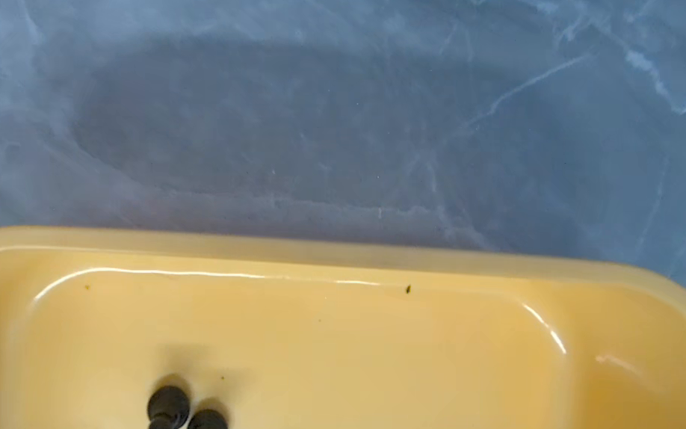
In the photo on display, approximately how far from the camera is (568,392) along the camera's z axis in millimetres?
209

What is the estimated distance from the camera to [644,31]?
216 millimetres

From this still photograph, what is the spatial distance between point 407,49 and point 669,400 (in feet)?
0.457

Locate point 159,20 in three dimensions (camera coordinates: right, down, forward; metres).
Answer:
(-0.067, -0.065, 0.179)

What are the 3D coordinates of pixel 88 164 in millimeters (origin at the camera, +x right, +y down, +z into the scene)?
(-95, -17, 175)

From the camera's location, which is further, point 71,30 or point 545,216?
point 545,216

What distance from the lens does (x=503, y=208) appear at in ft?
0.680

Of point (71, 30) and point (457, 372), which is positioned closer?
point (71, 30)

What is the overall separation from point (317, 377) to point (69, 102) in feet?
0.437

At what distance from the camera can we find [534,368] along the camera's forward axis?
0.208 m

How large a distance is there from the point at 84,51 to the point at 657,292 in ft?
0.631

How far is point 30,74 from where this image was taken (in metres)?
0.170

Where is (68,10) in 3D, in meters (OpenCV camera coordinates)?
(-0.099, -0.068, 0.173)

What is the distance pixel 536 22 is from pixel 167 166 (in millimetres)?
148

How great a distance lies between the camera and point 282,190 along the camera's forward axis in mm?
190

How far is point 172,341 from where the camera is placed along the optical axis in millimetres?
180

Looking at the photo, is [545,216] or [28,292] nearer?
[28,292]

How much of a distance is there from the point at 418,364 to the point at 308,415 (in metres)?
0.047

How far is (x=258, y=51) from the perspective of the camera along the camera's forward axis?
0.186 metres

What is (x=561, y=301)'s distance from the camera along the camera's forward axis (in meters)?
0.199

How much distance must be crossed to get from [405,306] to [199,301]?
79 mm
